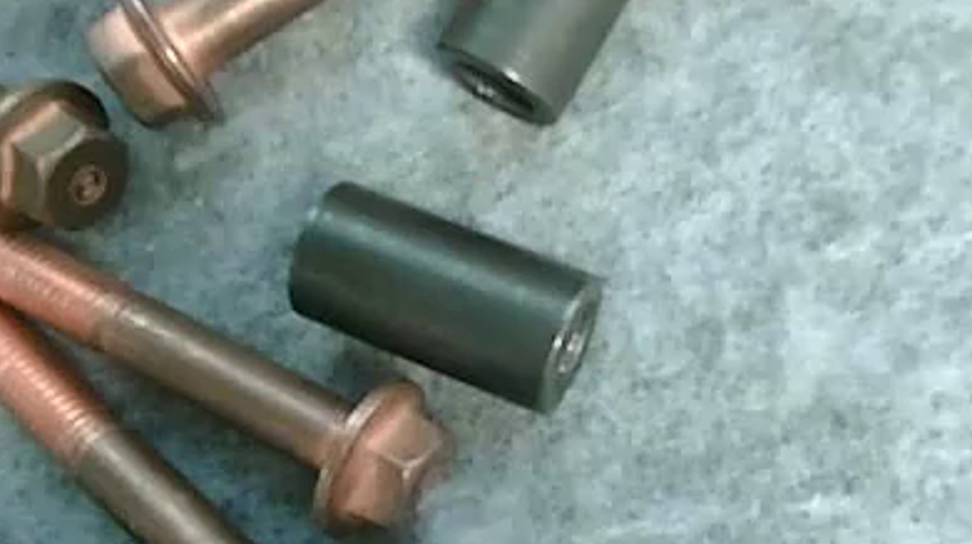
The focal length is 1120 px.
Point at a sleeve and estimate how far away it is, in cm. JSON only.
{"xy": [443, 296], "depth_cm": 12.4}
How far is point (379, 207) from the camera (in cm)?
12.9
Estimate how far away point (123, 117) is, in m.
0.154
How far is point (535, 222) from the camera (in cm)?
14.4
